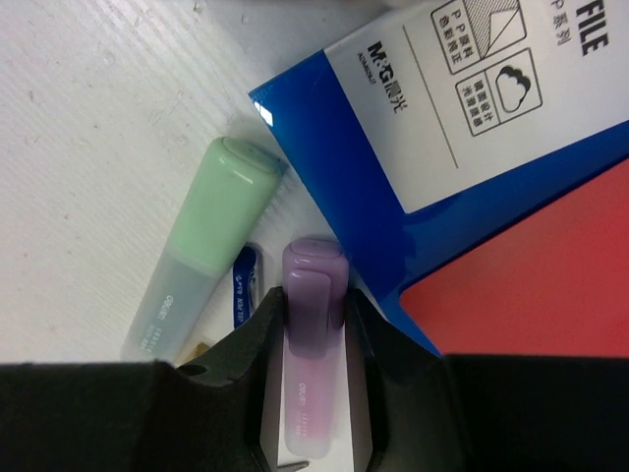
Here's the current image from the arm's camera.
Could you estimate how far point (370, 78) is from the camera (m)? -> Roughly 0.098 m.
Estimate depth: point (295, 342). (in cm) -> Roughly 14.6 cm.
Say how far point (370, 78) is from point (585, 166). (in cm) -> Roughly 6.6 cm.
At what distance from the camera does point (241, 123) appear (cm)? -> Roughly 12.1 cm.
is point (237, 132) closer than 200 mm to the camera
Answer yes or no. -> Yes.
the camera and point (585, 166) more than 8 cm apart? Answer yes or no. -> Yes.
